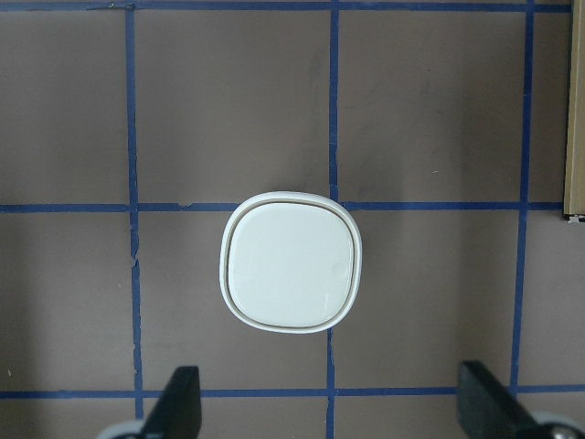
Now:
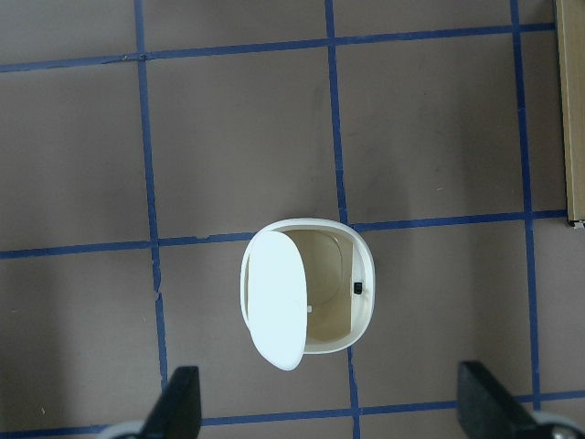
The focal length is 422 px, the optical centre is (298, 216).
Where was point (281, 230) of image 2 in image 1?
[268, 202]
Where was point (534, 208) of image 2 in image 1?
[530, 199]
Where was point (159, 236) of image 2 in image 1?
[139, 200]
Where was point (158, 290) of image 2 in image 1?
[135, 256]
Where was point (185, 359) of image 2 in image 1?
[159, 329]
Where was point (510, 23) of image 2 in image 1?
[525, 2]
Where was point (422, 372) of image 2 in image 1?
[402, 357]
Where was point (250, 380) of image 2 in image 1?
[226, 354]
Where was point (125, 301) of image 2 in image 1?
[100, 266]
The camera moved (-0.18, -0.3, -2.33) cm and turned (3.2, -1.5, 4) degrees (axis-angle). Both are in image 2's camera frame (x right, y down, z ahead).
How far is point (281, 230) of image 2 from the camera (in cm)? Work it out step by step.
Match in image 1: (268, 202)
Lens distortion: small
With the camera's turn undone = (268, 202) rotated by (-3.2, 1.5, -4) degrees = (279, 227)
Disparity in y = 227 - 230 = -3 px, too small to triangulate
Depth by eye ≈ 41.6 cm
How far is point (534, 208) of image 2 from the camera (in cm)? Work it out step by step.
Match in image 1: (530, 199)
Lens distortion: small
With the camera's turn undone = (530, 199) rotated by (-3.2, 1.5, -4) degrees = (543, 206)
Disparity in x = 543 - 534 = 9 px, too small to triangulate
Depth by eye ≈ 54.5 cm
